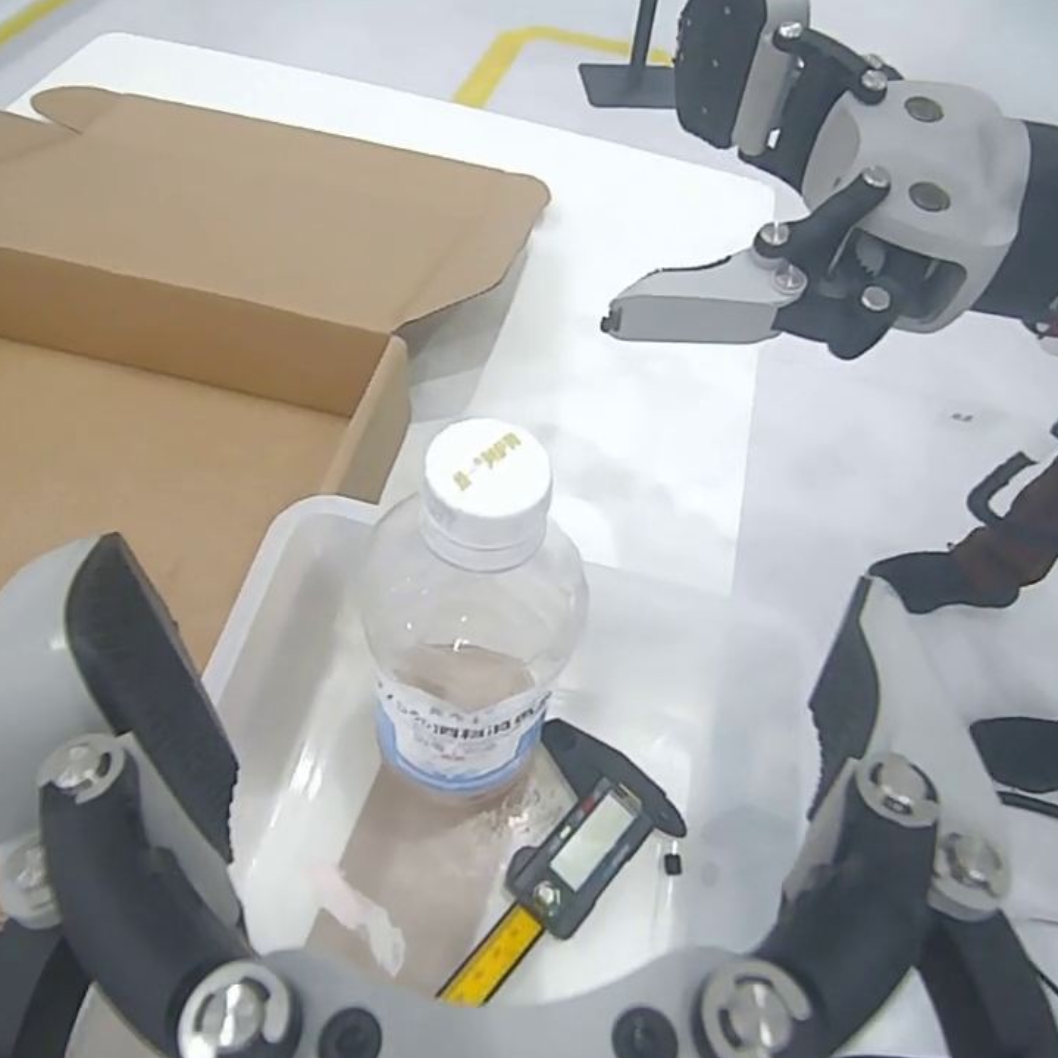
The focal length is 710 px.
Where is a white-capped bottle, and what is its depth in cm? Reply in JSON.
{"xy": [475, 603], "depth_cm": 17.9}
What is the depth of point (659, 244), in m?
0.50
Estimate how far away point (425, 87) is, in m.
2.00
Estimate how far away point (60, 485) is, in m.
0.36
